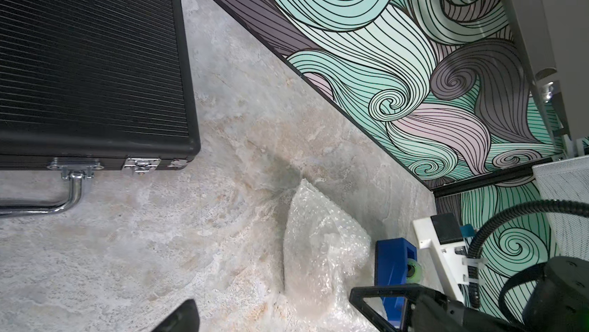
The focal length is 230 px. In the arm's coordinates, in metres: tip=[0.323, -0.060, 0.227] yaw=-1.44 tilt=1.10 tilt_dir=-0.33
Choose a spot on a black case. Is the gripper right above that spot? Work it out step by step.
Black case: pixel (87, 91)
Spot straight below the gripper: (169, 298)
Offset right in the picture: about -0.113 m
Offset up in the picture: about 0.151 m
Picture right, in the arm's axes = (cos(yaw), sin(yaw)) = (cos(-1.44), sin(-1.44)) = (0.130, -0.991)
Picture up, in the arm's axes = (-sin(yaw), cos(yaw)) = (0.991, 0.130)
Move = offset right * picture right + offset up * picture up = -0.113 * (0.130, -0.991) + 0.151 * (0.991, 0.130) = (0.135, 0.132) m
New position = tip + move = (0.323, -0.060) + (0.135, 0.132) = (0.458, 0.072) m
Distance to move = sqrt(0.135^2 + 0.132^2) = 0.189 m
Lined up (within 0.02 m)? 0.189 >= 0.02, so no
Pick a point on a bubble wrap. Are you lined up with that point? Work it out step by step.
Bubble wrap: pixel (328, 255)
Spot straight below the gripper: (169, 298)
Offset right in the picture: about 0.145 m
Offset up in the picture: about 0.042 m
Picture right, in the arm's axes = (cos(yaw), sin(yaw)) = (cos(-1.44), sin(-1.44)) = (0.130, -0.991)
Picture up, in the arm's axes = (-sin(yaw), cos(yaw)) = (0.991, 0.130)
Move = offset right * picture right + offset up * picture up = 0.145 * (0.130, -0.991) + 0.042 * (0.991, 0.130) = (0.060, -0.138) m
New position = tip + move = (0.323, -0.060) + (0.060, -0.138) = (0.383, -0.198) m
Distance to move = sqrt(0.060^2 + (-0.138)^2) = 0.150 m
Lined up (within 0.02 m)? 0.150 >= 0.02, so no
